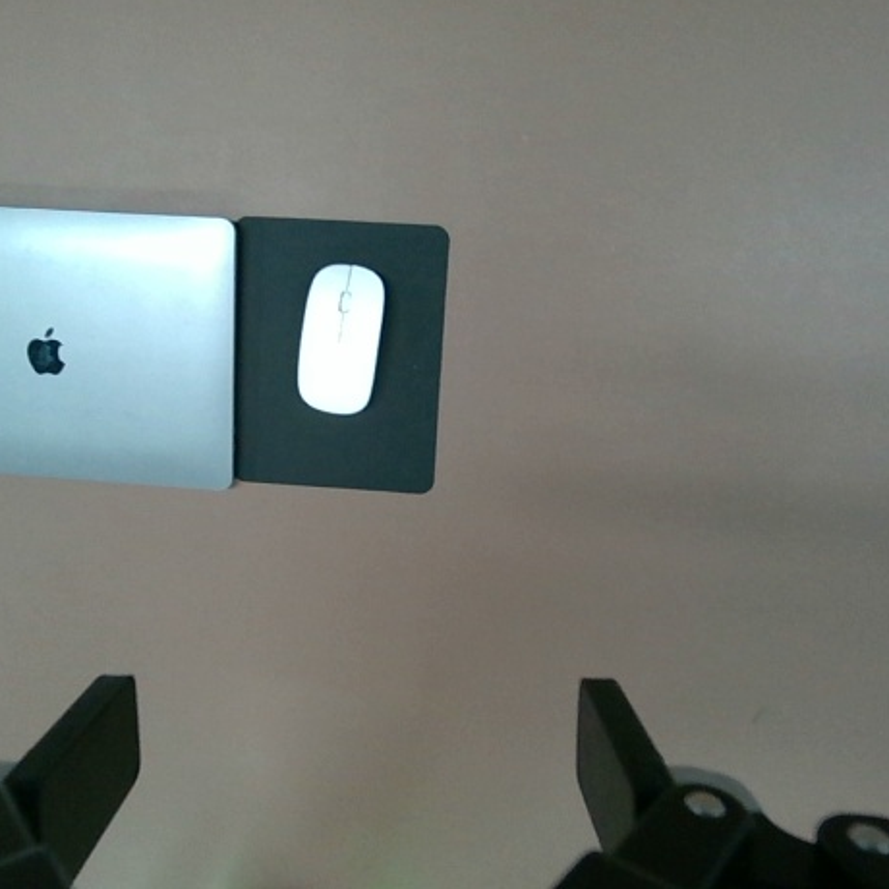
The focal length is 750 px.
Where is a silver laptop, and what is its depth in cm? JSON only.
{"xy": [43, 343], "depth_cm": 58.5}
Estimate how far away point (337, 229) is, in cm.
56.4
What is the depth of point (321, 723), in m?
0.652
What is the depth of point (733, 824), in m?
0.100
